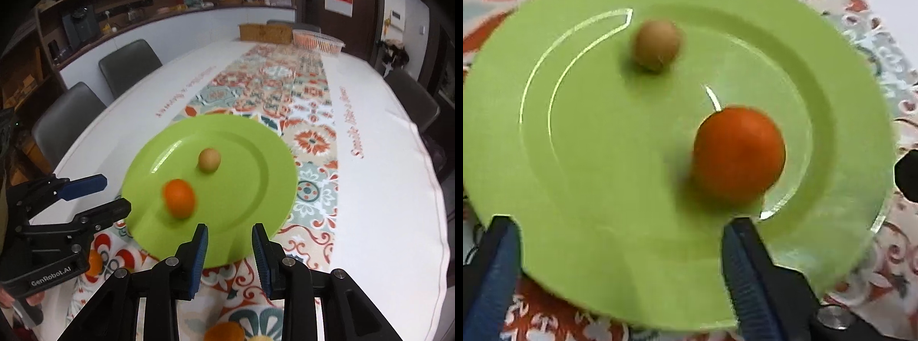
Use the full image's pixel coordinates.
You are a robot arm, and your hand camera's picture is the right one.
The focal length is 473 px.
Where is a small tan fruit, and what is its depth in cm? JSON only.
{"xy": [656, 43], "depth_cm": 24.3}
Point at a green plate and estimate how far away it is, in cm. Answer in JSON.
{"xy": [549, 236], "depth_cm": 18.6}
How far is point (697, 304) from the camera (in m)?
0.17
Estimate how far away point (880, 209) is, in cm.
18.9
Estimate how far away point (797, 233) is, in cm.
19.1
